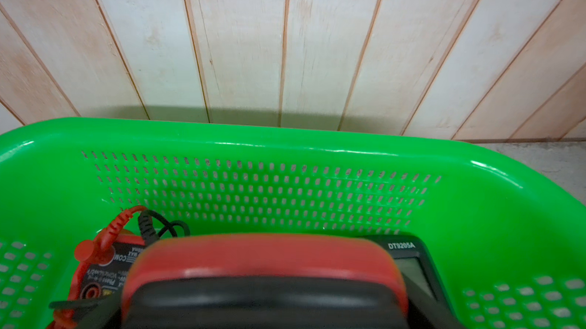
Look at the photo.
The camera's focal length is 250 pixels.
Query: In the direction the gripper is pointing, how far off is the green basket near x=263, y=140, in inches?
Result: Around 3.1 inches to go.
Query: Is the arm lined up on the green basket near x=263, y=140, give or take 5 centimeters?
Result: yes
